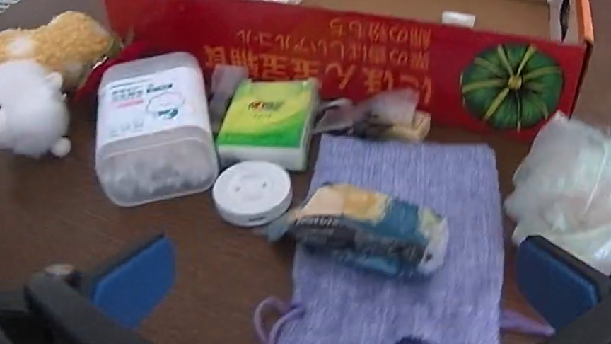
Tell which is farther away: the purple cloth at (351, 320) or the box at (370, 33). The box.
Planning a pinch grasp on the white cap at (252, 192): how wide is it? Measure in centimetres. Around 4.1 cm.
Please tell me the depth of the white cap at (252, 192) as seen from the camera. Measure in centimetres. Around 26.2 cm.
